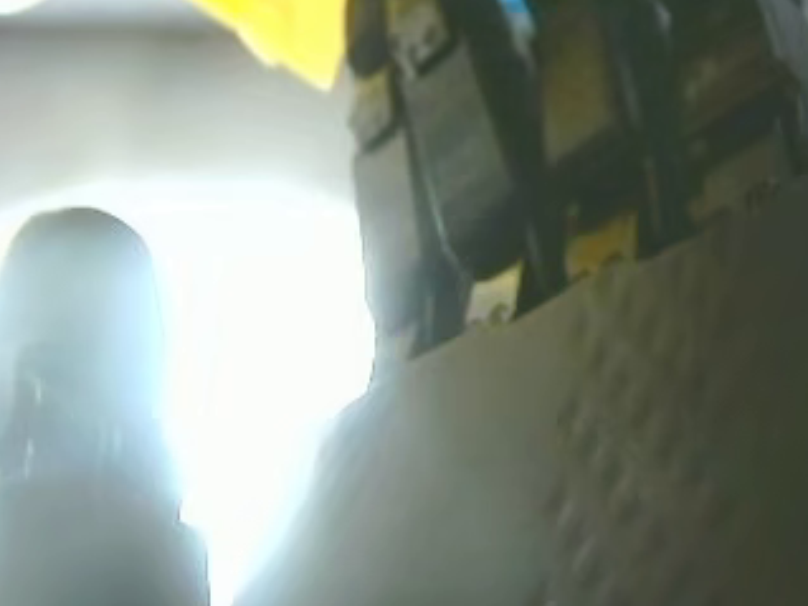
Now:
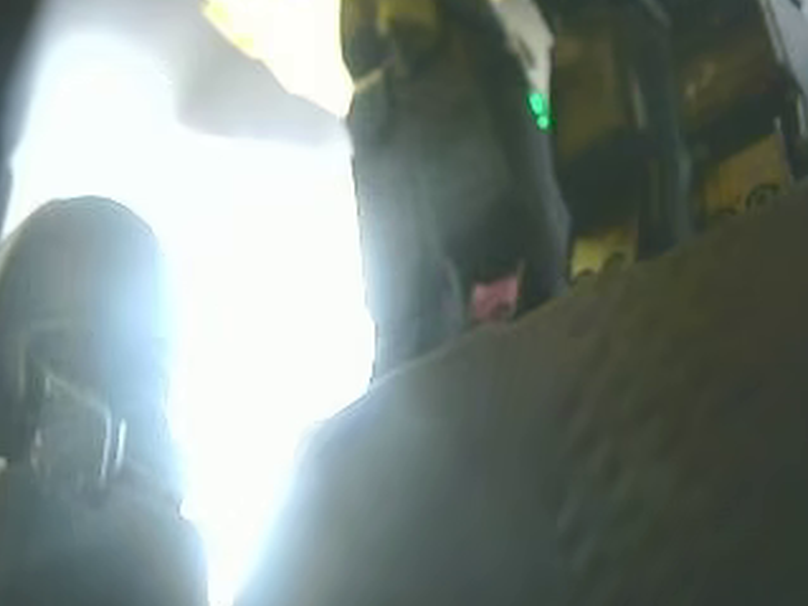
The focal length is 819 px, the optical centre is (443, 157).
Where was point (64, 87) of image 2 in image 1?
out of view
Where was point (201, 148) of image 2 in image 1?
out of view
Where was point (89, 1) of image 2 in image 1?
out of view
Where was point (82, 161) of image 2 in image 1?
out of view
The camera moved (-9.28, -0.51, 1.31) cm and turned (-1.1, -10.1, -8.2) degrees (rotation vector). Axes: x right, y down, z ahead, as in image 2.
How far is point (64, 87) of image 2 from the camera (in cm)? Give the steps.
Match in image 1: out of view, so can't triangulate
Depth ~ 53.2 cm
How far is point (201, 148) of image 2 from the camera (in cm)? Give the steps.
Match in image 1: out of view, so can't triangulate
Depth ~ 50.0 cm
